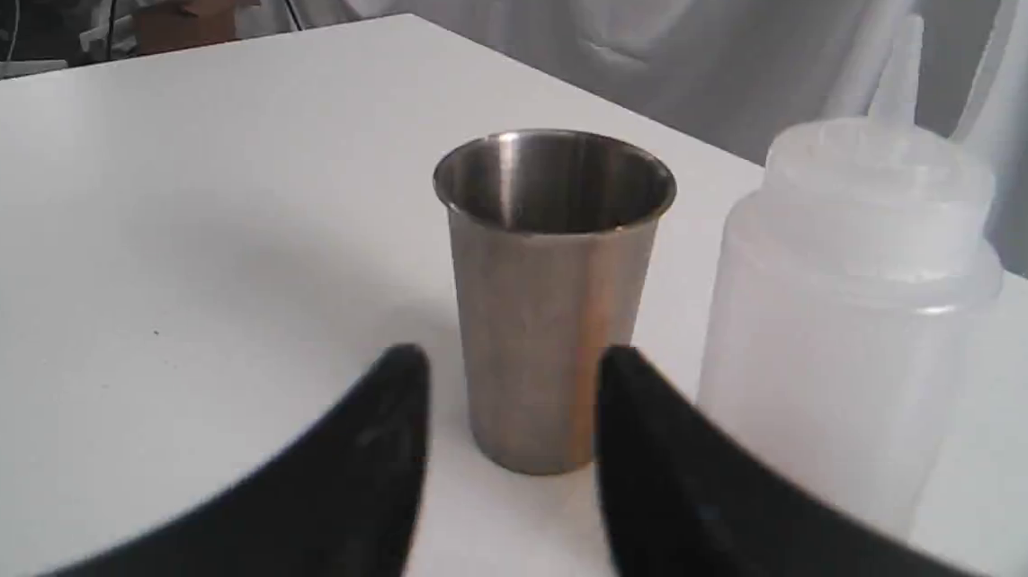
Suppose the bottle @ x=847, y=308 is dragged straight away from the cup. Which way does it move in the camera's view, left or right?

right

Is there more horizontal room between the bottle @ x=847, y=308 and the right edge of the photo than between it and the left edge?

no

